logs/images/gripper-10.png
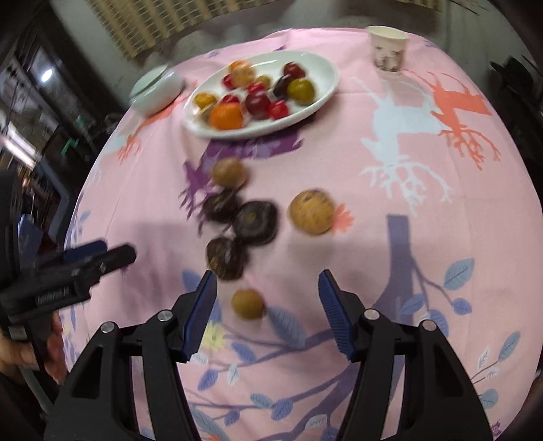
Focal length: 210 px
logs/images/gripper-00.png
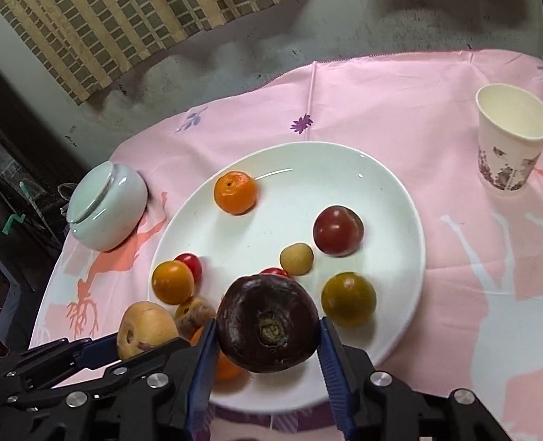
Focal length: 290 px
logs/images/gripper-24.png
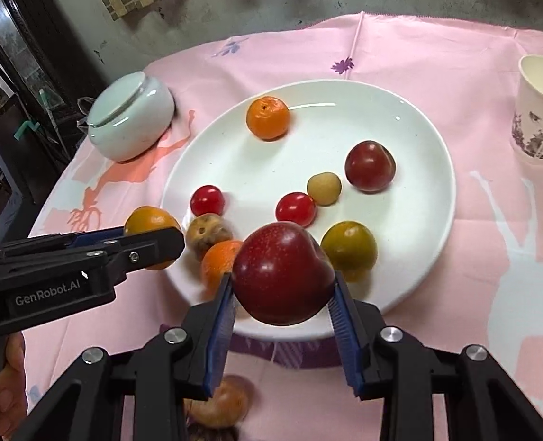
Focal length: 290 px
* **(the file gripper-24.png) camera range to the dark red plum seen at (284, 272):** 10.3 cm.
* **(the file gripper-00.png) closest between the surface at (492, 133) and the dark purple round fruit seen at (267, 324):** The dark purple round fruit seen at (267, 324).
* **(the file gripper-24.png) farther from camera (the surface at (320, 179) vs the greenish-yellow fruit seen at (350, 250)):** The surface at (320, 179).
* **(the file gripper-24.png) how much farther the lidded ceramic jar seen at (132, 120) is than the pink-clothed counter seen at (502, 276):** 17.4 cm.
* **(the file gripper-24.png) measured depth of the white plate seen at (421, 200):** 20.4 cm.
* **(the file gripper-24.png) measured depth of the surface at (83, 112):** 101.6 cm.
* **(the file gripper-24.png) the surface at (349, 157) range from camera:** 21.9 cm.
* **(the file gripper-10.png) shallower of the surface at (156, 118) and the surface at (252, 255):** The surface at (252, 255).
